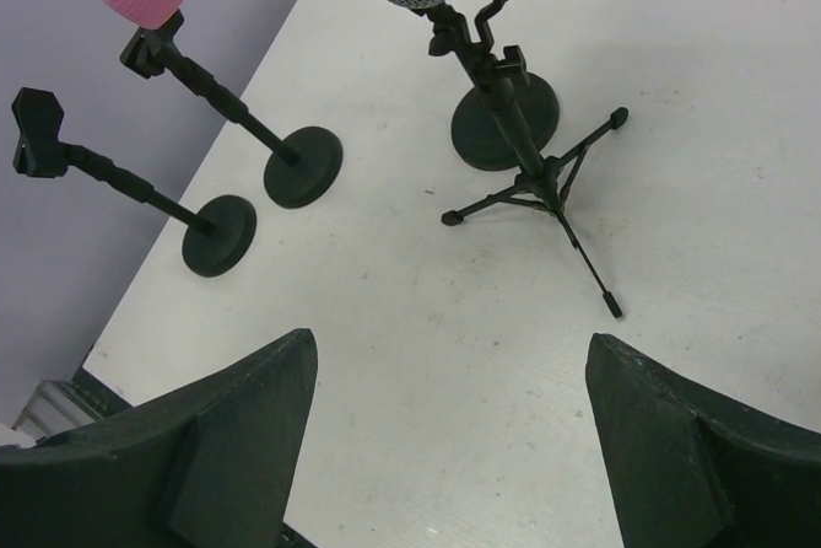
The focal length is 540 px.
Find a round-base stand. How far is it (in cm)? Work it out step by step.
Location: (297, 182)
Edges: (275, 202), (332, 133)
Apparent size = sqrt((332 - 275)^2 + (202 - 133)^2) = 89 px
Physical size: about 10.8 cm
Distance = focal length * physical size / apparent size = 540 * 10.8 / 89 = 65.5 cm
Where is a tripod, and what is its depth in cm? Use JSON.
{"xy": [498, 75], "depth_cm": 32.9}
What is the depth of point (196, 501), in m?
0.082
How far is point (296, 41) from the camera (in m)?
0.775
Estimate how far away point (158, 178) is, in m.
0.766
